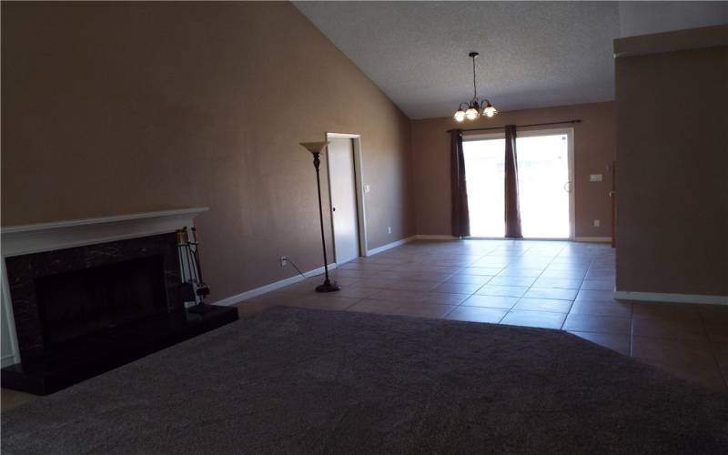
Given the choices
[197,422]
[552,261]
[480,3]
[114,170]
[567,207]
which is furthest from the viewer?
[567,207]

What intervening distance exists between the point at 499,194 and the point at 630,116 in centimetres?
486

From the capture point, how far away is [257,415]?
2.74 meters

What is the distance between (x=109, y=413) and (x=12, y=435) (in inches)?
18.7

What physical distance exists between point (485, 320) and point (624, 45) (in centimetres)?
276

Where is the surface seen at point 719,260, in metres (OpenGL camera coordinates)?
(3.20, -0.30, -4.38)

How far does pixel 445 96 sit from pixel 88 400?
23.0 ft

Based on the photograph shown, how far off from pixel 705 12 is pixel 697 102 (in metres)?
0.78

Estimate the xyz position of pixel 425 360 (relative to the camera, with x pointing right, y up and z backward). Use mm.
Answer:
(430, -933, -3398)

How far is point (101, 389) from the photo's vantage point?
3.23 metres

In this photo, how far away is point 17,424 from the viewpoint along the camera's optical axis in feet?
9.18

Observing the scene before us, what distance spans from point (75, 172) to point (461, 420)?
11.4 feet

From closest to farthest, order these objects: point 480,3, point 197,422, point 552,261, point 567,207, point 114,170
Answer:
point 197,422
point 114,170
point 480,3
point 552,261
point 567,207

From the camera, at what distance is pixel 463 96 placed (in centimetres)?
835

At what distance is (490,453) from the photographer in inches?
87.8

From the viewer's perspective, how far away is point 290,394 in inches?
117

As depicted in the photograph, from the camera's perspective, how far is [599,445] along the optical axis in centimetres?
224

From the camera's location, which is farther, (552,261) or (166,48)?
(552,261)

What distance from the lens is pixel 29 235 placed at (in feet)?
11.5

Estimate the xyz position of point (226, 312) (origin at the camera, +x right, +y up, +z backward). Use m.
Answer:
(-1.30, -0.80, -4.59)

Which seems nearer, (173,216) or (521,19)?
(173,216)

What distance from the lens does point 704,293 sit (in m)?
4.44

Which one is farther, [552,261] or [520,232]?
[520,232]
